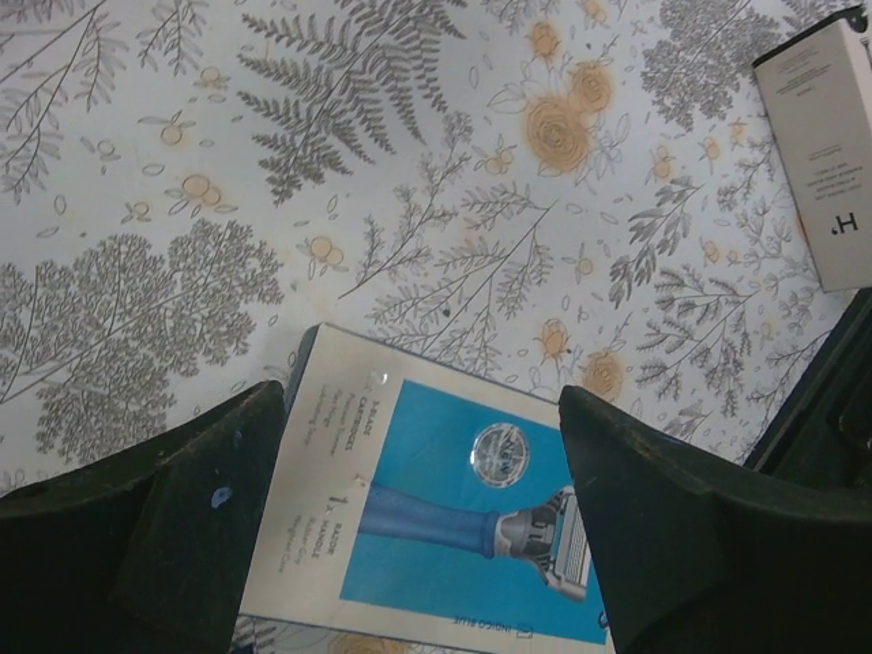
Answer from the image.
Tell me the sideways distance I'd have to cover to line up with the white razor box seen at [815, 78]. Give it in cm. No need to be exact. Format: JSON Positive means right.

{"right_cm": 25}

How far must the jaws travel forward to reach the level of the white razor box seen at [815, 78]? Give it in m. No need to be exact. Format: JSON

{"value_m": 0.26}

